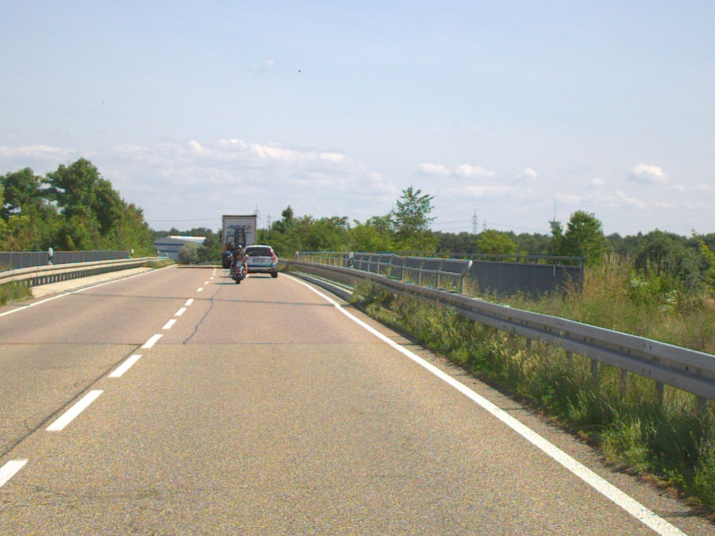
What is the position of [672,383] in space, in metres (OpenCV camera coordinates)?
(2.44, 0.89, 13.62)

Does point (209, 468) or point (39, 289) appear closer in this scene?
point (209, 468)

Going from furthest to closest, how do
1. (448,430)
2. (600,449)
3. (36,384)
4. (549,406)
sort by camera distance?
1. (36,384)
2. (549,406)
3. (448,430)
4. (600,449)

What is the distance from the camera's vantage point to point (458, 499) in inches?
420

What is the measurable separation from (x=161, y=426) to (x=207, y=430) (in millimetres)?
736

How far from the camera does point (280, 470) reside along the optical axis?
1206 centimetres

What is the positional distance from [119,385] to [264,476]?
777cm

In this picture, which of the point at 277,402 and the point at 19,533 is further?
the point at 277,402

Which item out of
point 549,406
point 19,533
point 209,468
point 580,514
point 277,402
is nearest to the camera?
point 19,533

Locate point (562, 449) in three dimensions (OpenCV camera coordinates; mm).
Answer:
(1545, 1355, 13192)

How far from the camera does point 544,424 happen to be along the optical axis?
15002 mm

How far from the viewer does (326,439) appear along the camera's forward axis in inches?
550

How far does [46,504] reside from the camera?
10.5 metres

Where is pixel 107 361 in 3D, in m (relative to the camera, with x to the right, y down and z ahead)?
(-3.32, 1.23, 23.17)

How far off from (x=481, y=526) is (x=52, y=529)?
92.5 inches

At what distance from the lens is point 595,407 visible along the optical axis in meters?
14.7

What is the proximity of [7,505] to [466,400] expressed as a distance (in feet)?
25.0

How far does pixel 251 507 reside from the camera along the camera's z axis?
10.3 m

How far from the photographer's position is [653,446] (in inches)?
473

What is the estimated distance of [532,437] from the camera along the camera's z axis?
555 inches

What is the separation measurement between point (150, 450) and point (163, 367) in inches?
352

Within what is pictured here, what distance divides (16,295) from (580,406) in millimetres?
28780

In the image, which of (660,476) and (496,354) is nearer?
(660,476)
